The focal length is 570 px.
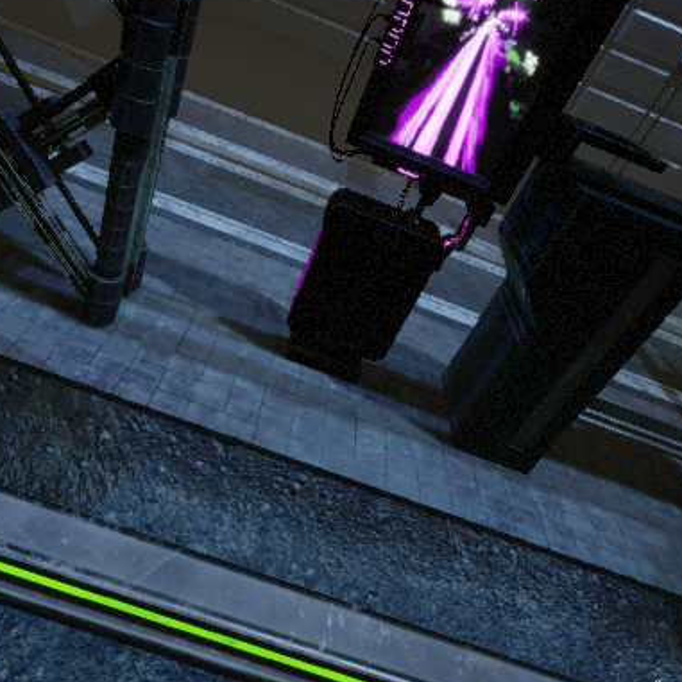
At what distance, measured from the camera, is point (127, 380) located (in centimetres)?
635

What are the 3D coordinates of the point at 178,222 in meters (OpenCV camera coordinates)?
(-2.99, -2.09, 10.32)

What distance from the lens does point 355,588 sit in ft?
20.8

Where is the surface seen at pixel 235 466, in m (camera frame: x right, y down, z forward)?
(-1.23, 1.45, 6.35)

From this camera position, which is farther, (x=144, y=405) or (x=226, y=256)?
(x=226, y=256)

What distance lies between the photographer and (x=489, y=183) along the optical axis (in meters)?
7.00

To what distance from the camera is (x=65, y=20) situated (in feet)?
57.4

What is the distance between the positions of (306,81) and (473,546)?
15.6 metres

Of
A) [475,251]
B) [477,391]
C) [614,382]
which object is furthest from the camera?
[475,251]

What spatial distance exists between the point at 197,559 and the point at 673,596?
584 cm

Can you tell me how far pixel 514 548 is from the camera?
6.94 m

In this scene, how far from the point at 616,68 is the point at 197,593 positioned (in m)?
18.4

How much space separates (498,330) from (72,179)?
25.3 ft

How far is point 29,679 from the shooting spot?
4.34 metres

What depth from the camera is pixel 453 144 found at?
22.4 feet

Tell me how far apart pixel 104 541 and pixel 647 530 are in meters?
7.06

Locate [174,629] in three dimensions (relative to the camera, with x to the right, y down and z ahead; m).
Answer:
(-1.60, 2.77, 5.06)

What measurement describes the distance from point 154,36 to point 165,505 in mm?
4666

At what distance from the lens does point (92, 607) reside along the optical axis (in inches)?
192

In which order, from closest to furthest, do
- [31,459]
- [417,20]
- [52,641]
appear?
[52,641]
[31,459]
[417,20]

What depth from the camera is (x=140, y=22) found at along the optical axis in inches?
208

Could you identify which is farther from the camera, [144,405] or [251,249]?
[251,249]

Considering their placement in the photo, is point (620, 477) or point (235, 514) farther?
point (620, 477)
